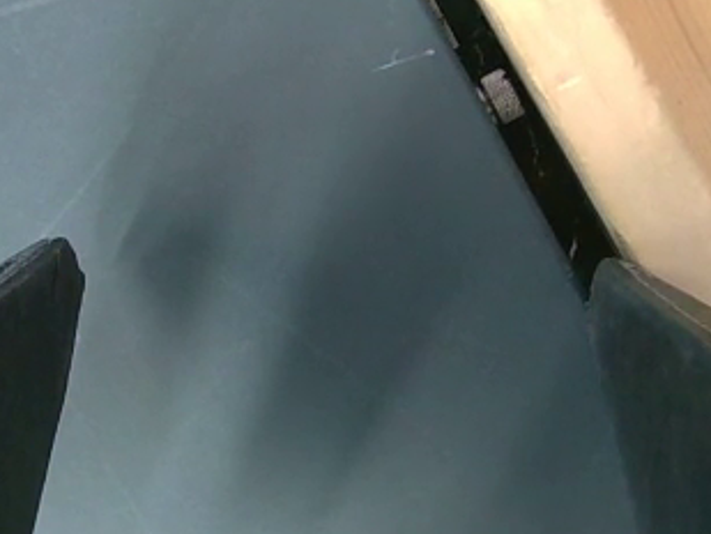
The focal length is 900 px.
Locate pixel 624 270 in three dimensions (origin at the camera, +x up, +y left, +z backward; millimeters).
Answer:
(0, -40, -136)

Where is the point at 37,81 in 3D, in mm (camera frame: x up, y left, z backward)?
(33, 57, -157)

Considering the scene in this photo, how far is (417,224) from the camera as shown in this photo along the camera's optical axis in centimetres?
15.2

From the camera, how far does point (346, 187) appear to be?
0.499 feet

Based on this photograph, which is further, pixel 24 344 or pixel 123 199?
pixel 123 199

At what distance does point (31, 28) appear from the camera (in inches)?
6.12

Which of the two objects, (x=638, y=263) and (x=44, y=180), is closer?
(x=638, y=263)

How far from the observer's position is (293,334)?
0.519 feet

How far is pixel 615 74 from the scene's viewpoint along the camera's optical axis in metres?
0.135

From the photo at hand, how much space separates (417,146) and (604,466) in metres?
0.061

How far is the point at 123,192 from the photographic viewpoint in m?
0.158

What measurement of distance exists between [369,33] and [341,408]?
0.211 feet

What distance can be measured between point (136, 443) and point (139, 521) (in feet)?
0.048

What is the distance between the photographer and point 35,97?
0.517ft

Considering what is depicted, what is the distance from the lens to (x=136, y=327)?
162 mm

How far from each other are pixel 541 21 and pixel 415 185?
0.111 feet

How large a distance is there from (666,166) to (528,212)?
23 millimetres

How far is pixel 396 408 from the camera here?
0.158 metres

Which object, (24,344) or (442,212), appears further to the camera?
(442,212)

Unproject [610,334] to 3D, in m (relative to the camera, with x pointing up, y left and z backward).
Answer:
(-0.010, -0.039, -0.139)

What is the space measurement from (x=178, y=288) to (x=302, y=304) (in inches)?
0.88
